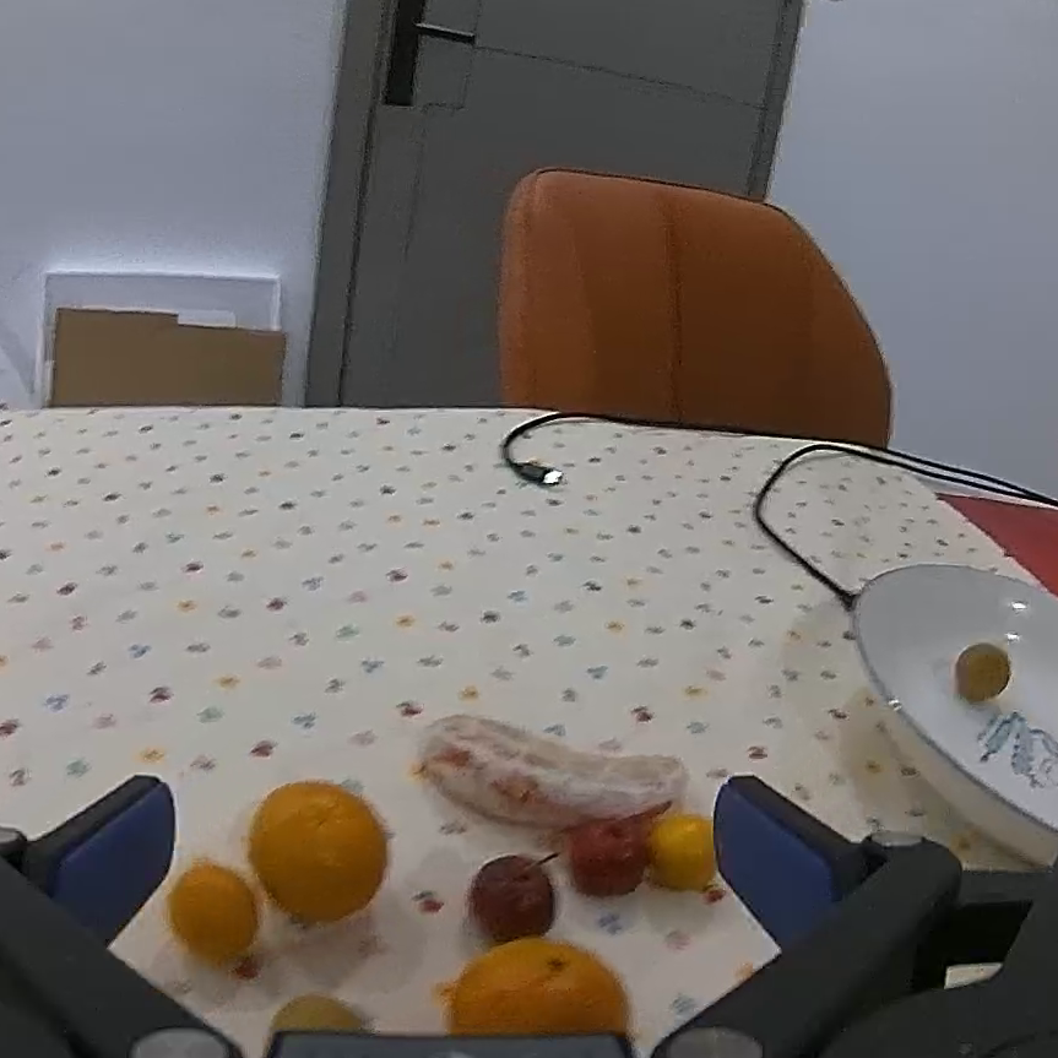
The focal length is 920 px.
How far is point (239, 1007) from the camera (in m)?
0.213
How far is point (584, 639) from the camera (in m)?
0.383
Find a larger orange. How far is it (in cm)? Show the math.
Position in the image: (319, 851)
Edges: (248, 852), (386, 852)
Size in pixels = 386 - 248 = 138 px
Real size: about 3.7 cm
Depth = focal length * real size / size in pixels = 920 * 3.7 / 138 = 24.7 cm
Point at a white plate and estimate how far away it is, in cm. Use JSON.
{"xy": [1013, 761], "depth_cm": 33.3}
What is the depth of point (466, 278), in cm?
171.9
